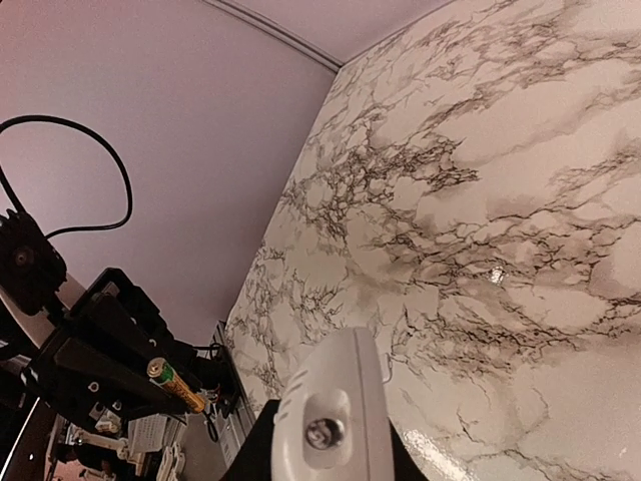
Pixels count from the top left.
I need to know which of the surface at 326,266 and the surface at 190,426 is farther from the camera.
the surface at 190,426

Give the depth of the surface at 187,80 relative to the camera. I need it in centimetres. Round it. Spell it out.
seventy-three centimetres

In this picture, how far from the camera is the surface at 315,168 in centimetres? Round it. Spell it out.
sixty-five centimetres

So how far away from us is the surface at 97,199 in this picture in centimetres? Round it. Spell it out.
sixty-eight centimetres

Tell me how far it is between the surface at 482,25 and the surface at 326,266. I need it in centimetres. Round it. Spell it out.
thirty-eight centimetres

